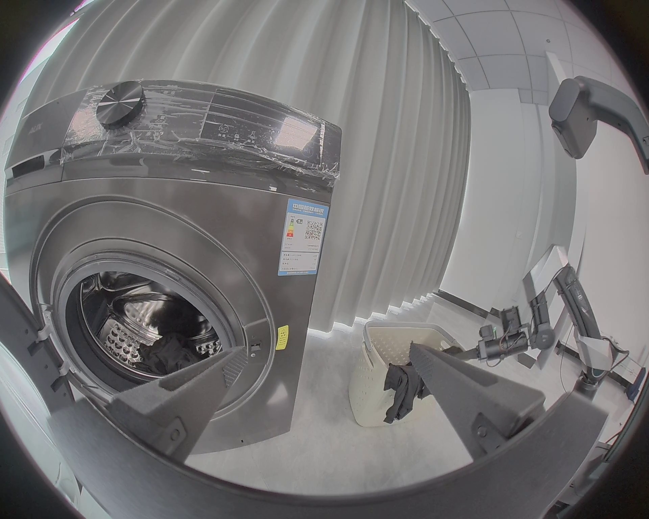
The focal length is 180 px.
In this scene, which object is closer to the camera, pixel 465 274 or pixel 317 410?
pixel 317 410

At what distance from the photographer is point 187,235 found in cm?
17.3

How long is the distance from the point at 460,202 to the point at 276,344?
7.770 ft

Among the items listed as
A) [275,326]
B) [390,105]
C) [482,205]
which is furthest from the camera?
[482,205]

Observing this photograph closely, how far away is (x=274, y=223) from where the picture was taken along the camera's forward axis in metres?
0.223

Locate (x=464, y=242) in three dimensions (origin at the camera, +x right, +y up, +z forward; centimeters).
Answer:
(173.1, 20.5, 180.7)

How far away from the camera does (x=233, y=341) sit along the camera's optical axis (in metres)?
0.247

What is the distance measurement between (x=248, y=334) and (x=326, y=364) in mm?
685

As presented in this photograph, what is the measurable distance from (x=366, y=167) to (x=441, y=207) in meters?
1.126

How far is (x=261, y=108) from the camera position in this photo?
0.544 ft

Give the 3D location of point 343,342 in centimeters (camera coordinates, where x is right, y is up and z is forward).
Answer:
(11.7, -50.1, 99.0)

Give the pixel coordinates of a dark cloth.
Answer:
[168, 351]

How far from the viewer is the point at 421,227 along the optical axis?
128.9 centimetres

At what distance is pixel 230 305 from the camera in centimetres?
23.5

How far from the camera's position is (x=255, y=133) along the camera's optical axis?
169 mm

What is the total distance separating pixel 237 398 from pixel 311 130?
19.82 inches

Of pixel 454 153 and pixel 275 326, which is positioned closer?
pixel 275 326

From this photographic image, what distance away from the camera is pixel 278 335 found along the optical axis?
0.284m
